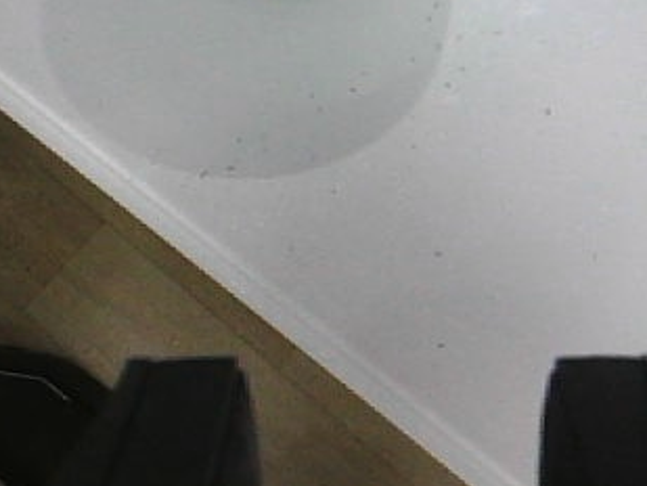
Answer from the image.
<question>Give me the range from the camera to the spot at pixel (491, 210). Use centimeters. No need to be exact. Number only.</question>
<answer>33</answer>
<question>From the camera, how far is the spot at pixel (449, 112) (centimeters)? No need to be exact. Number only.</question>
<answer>34</answer>
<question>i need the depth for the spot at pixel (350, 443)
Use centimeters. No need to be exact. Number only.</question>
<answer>111</answer>
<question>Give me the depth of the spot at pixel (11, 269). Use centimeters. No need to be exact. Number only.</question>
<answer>119</answer>
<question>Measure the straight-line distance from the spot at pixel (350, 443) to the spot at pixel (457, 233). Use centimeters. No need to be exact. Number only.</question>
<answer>80</answer>
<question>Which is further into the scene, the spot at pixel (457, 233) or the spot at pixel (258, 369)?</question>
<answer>spot at pixel (258, 369)</answer>
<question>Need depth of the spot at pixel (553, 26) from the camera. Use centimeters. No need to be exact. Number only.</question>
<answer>35</answer>
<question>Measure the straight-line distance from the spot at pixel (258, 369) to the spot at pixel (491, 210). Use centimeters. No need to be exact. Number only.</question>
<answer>82</answer>
